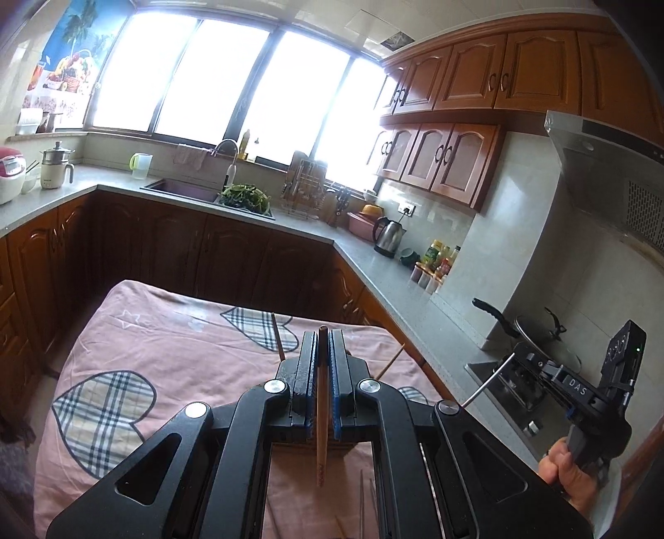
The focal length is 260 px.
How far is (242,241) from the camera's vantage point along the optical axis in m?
1.327

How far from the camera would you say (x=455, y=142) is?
101.9 centimetres

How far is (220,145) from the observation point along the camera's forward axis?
4.933 feet

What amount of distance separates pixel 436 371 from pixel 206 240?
121.0 centimetres

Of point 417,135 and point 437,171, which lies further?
point 417,135

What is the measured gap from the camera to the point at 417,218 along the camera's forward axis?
5.348 feet

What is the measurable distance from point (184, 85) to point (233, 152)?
0.792 metres

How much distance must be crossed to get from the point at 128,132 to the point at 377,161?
1939 millimetres

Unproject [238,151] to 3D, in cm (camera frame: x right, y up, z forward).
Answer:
(-53.1, 78.9, 148.0)

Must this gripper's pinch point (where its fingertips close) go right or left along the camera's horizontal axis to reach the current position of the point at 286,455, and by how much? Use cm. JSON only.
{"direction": "left", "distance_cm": 5.1}

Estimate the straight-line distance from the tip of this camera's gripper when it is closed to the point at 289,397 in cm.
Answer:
5.6

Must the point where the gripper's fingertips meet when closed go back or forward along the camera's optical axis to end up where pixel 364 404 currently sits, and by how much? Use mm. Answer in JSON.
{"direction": "back", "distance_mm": 57}

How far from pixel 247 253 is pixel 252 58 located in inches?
61.42

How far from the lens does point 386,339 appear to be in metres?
0.734

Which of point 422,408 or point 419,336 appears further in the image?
point 419,336

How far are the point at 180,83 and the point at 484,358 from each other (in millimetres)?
2493

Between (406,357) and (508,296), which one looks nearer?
(406,357)

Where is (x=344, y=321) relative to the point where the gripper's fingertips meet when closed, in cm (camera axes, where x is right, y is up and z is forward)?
(11.5, -19.1, 102.7)

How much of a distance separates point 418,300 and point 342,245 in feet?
1.800

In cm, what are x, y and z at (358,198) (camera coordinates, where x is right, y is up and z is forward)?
(31.7, 59.7, 200.3)

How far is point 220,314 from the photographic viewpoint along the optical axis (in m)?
0.579

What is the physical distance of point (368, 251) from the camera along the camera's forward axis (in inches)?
59.88

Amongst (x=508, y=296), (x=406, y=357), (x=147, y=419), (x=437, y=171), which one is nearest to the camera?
(x=147, y=419)

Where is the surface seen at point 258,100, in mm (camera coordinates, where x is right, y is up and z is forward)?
(-466, 1318, 1609)

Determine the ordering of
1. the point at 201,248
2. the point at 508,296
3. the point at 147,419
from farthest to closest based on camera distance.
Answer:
the point at 201,248, the point at 508,296, the point at 147,419

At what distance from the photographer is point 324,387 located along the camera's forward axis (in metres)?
0.111

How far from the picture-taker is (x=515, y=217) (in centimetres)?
75.1
